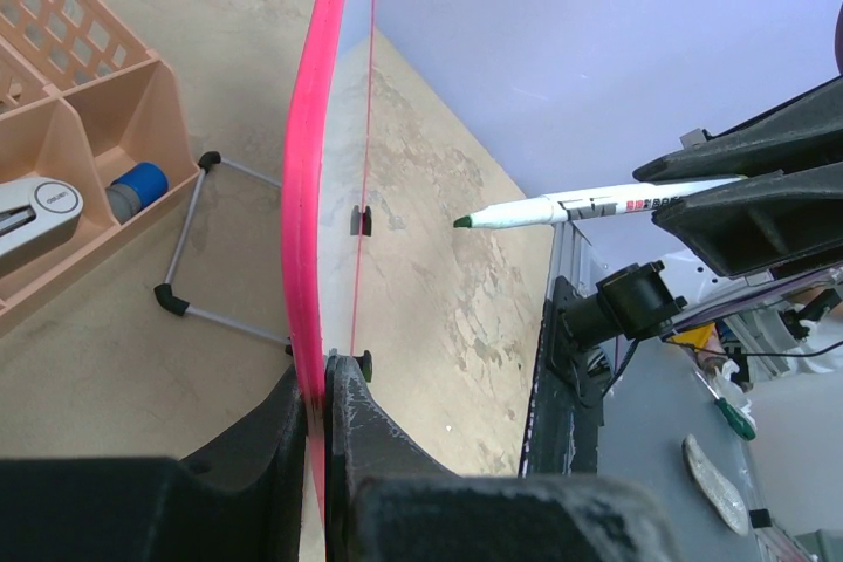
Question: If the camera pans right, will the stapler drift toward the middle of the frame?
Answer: no

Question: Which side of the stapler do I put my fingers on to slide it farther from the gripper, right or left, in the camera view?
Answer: right

